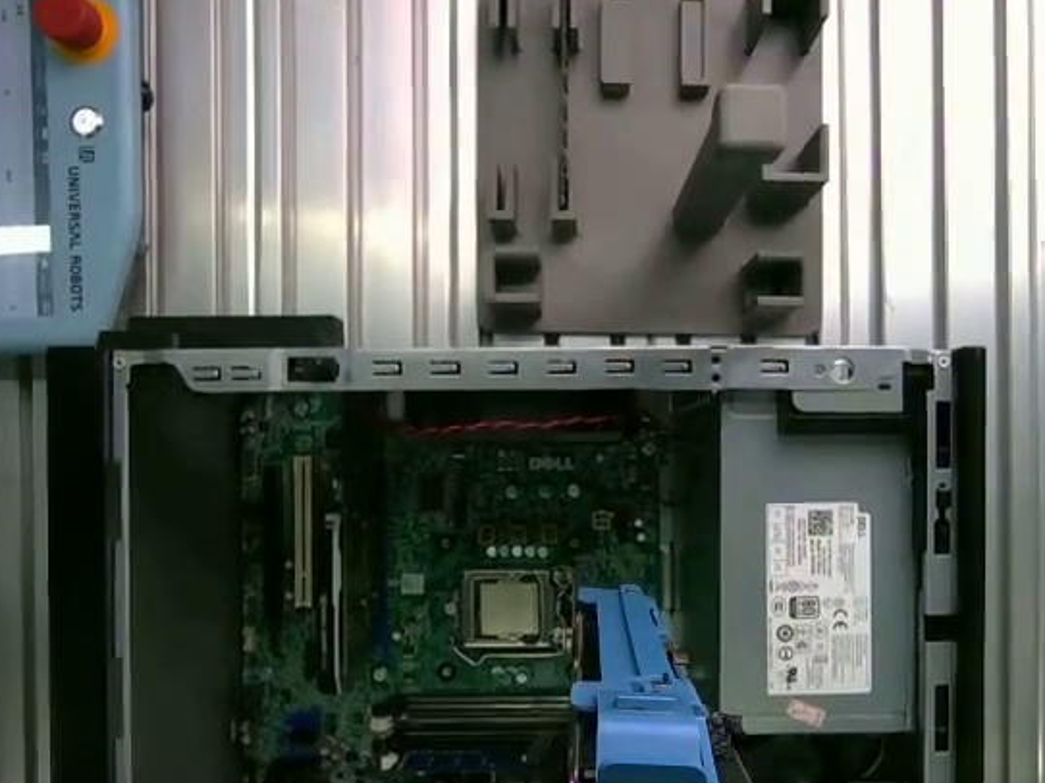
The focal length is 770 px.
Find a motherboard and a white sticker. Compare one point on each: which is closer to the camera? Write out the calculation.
Motherboard: pixel (490, 573), depth ≈ 44.0 cm
White sticker: pixel (820, 581), depth ≈ 30.8 cm
Depths: 30.8 < 44.0
Answer: white sticker
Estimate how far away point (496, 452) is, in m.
0.445
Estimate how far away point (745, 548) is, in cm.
30.7
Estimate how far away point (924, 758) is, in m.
0.299
